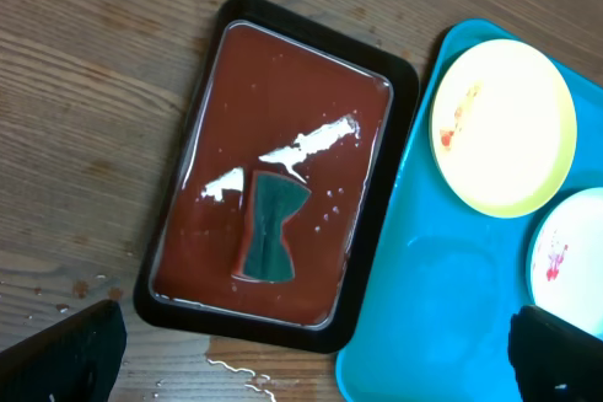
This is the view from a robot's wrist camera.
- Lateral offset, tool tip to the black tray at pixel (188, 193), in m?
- left by 0.111 m
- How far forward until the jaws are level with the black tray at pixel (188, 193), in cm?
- ~23.1 cm
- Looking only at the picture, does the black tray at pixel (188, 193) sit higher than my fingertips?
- yes
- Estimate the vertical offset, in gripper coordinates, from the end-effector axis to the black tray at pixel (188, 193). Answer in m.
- down by 0.087 m
